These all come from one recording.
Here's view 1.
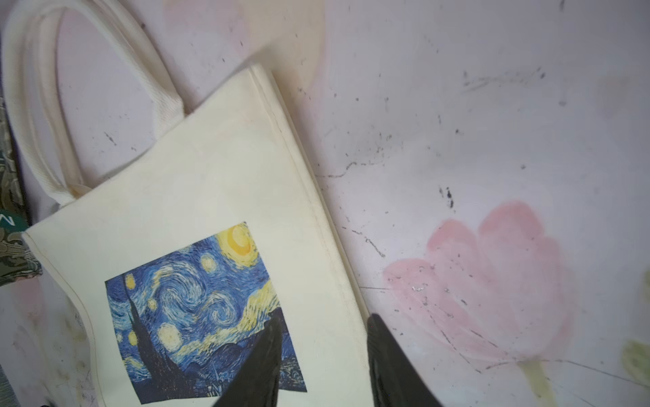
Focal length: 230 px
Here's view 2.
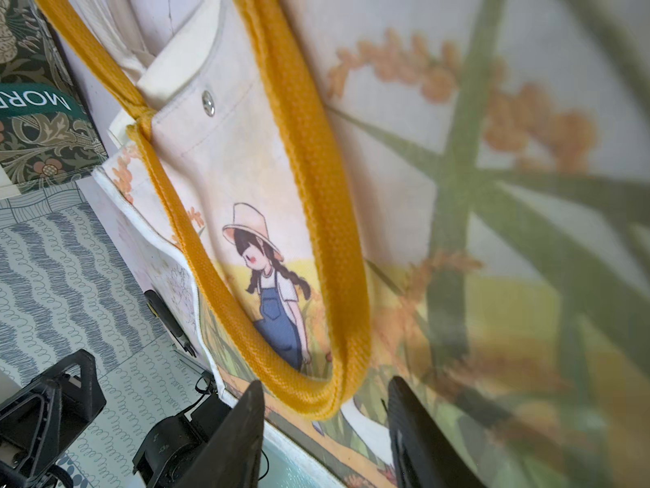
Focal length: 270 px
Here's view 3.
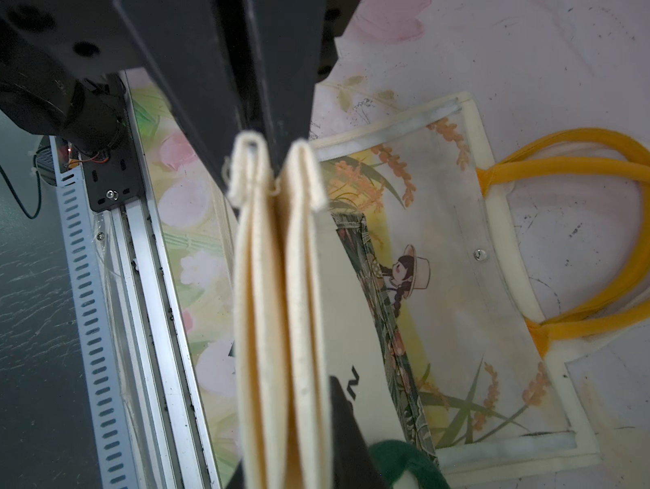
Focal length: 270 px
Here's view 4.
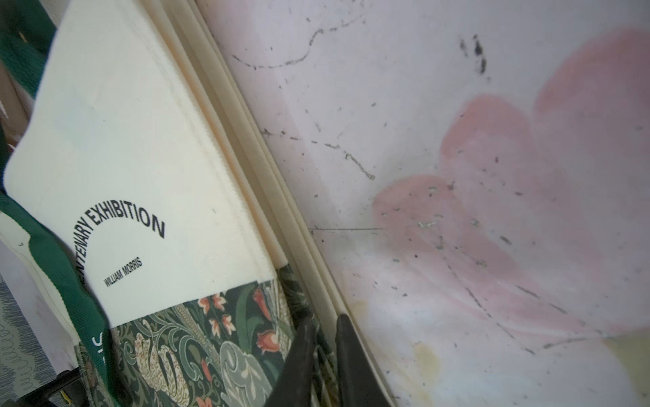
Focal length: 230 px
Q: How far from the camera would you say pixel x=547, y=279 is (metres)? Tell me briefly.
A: Close to 0.090 m.
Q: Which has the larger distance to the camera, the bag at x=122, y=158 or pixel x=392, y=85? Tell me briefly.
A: the bag at x=122, y=158
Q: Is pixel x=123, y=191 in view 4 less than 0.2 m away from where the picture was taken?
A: yes
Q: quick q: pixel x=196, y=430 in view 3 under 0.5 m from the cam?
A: yes
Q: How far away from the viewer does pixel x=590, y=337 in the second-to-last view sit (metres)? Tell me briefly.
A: About 0.284 m.
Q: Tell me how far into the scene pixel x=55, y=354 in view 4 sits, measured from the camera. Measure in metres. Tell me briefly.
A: It's 0.450 m away.
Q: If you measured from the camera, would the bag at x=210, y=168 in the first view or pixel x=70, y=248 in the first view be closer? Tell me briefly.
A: The closer one is the bag at x=210, y=168 in the first view.
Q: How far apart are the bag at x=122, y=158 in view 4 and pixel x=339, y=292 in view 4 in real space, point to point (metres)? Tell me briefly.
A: About 0.144 m apart.
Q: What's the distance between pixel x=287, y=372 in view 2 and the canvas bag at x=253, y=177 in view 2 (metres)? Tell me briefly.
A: Close to 0.106 m.
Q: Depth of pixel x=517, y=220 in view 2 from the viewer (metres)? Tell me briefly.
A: Somewhere near 0.061 m.
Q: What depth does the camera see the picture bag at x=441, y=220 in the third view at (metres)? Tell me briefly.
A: About 0.304 m.
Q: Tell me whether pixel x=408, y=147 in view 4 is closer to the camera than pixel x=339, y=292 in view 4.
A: yes
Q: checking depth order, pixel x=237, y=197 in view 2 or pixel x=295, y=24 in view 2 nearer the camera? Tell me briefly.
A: Pixel x=295, y=24 in view 2 is closer to the camera.
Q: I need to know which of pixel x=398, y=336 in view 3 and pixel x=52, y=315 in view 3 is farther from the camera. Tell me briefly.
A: Pixel x=52, y=315 in view 3 is further.
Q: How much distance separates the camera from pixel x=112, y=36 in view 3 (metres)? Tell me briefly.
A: 0.069 m.
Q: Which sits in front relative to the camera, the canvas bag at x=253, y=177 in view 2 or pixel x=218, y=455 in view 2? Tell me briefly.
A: Looks like pixel x=218, y=455 in view 2.
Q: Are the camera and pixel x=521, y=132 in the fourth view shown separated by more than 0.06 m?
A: yes
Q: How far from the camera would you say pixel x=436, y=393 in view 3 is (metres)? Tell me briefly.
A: Close to 0.280 m.
